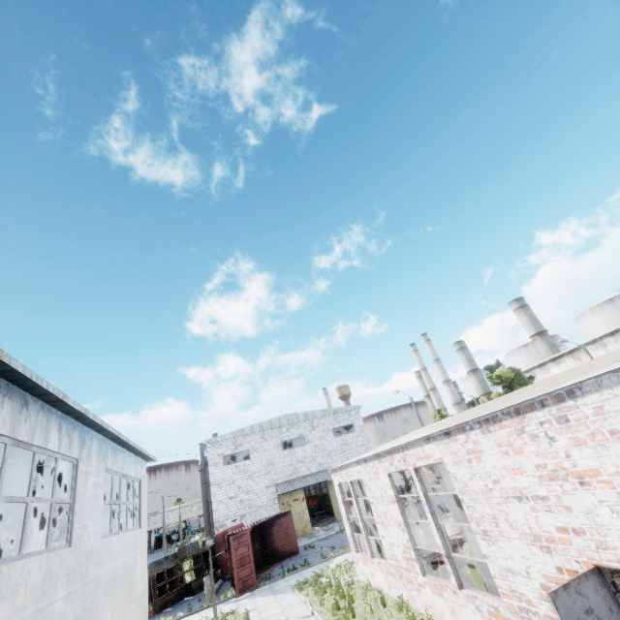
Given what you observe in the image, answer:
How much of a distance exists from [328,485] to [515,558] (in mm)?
30642

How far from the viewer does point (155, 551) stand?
2849 inches

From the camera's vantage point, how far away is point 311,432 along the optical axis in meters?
36.7

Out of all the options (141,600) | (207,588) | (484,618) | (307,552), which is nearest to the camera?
(484,618)

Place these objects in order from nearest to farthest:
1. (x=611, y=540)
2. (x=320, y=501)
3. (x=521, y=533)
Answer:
1. (x=611, y=540)
2. (x=521, y=533)
3. (x=320, y=501)

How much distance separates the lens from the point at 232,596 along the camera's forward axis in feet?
61.0

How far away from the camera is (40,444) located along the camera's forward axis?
23.2 feet

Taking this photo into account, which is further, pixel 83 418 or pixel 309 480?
pixel 309 480

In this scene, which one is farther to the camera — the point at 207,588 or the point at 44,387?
the point at 207,588

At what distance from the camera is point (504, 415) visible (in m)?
6.73

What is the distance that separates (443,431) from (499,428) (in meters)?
1.93

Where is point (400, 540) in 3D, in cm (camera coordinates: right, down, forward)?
(331, 841, 1134)

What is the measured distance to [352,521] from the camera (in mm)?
16141

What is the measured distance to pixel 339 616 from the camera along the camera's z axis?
11.2 m

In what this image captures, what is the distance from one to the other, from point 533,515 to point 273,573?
21602mm

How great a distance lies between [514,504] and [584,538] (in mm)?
1323

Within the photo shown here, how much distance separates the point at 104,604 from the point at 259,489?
82.1 feet

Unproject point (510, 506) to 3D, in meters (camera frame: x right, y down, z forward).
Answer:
(4.41, 4.32, 6.83)

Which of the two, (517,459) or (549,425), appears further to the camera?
(517,459)

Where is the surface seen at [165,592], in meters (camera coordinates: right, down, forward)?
(-9.56, 18.63, 20.45)

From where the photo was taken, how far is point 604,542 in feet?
17.0

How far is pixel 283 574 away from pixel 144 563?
9346 millimetres

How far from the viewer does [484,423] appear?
7238 millimetres
